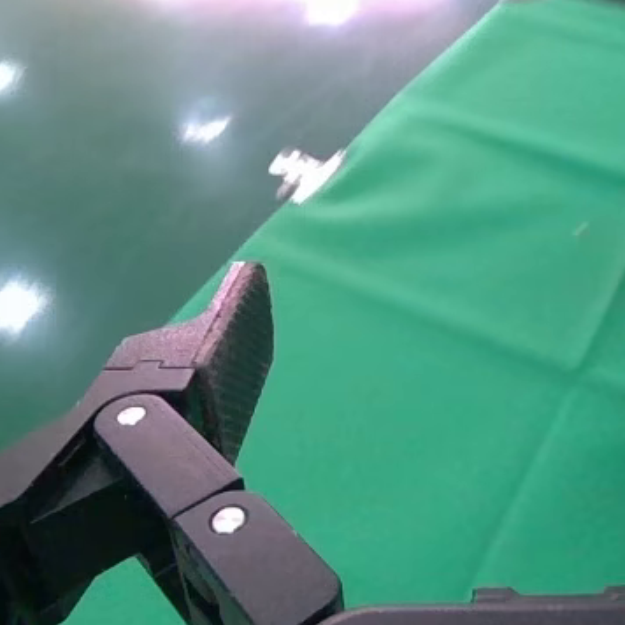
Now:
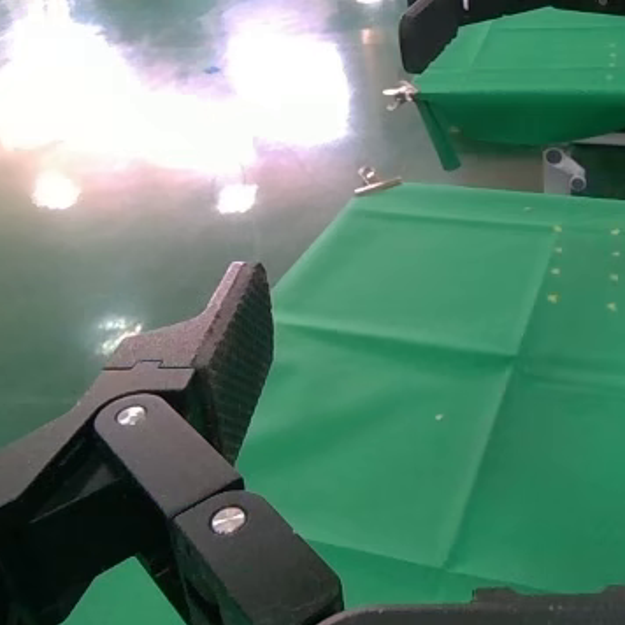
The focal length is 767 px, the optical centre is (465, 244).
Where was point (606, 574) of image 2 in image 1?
out of view
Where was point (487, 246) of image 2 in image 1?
out of view
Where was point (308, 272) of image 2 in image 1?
[452, 67]
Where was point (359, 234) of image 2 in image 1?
[507, 37]
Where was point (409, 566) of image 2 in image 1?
[542, 362]
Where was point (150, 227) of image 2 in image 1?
[263, 14]
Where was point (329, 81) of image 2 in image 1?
out of view
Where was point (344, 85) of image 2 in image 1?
out of view
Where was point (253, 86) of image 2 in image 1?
out of view
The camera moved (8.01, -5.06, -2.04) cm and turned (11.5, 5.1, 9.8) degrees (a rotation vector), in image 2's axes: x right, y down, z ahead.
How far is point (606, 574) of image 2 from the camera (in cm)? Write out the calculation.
Same point in image 1: out of view, so can't triangulate
Estimated depth: about 61.7 cm
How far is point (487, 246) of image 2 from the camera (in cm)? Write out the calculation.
Same point in image 1: out of view, so can't triangulate
Estimated depth: about 101.8 cm
